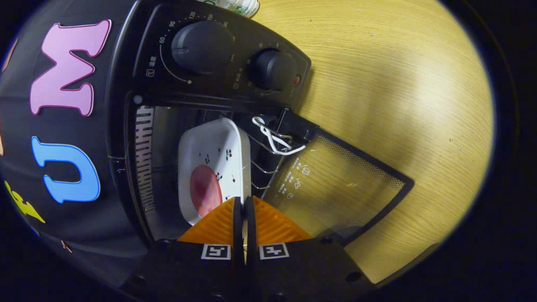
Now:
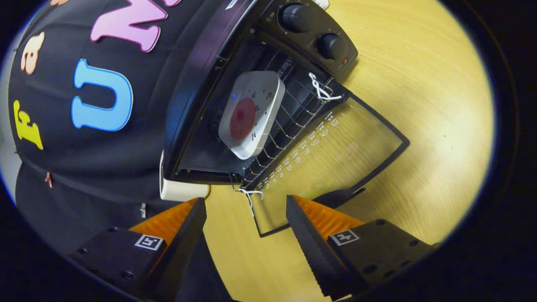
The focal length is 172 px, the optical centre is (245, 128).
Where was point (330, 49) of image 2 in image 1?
[269, 77]
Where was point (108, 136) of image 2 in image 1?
[91, 204]
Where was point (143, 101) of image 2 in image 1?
[105, 167]
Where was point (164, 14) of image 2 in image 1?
[91, 68]
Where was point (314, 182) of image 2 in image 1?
[308, 227]
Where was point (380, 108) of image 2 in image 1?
[361, 129]
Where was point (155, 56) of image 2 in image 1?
[98, 118]
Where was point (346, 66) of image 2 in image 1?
[301, 85]
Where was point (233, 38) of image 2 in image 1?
[113, 125]
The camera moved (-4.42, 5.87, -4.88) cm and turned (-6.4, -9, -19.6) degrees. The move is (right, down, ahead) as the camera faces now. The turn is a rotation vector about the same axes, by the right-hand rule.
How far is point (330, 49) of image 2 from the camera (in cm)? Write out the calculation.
Same point in image 1: (269, 77)
Lens distortion: too large to triangulate
Depth ~ 16.0 cm
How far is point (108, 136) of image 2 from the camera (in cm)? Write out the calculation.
Same point in image 1: (91, 204)
Lens distortion: too large to triangulate
Depth ~ 59.6 cm
